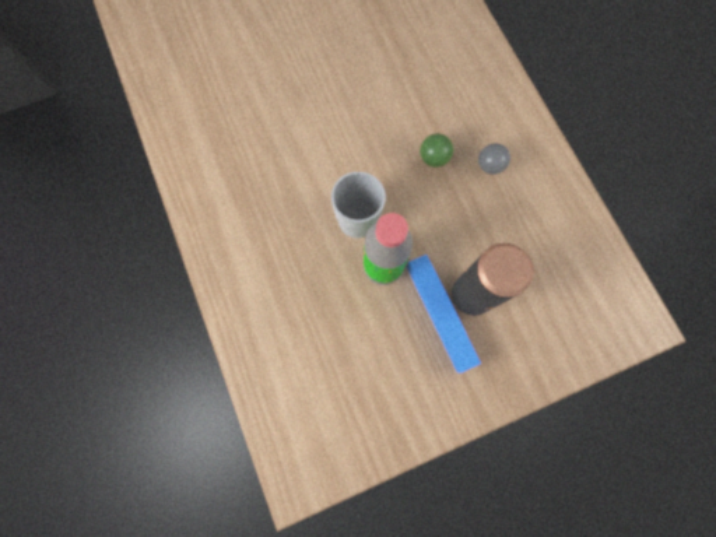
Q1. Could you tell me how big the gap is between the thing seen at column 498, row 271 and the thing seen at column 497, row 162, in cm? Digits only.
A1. 13.0

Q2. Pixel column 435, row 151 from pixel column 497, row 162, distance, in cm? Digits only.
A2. 7.8

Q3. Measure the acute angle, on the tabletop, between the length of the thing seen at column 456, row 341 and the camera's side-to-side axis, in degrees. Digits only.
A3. 66

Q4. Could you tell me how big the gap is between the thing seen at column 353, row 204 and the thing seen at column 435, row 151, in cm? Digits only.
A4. 8.4

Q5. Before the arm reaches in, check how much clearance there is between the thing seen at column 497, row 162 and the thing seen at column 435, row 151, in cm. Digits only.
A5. 3.3

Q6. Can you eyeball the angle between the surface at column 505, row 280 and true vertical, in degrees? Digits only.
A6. 90

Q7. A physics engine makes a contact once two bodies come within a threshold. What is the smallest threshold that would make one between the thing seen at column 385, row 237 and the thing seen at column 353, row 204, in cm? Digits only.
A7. 1.4

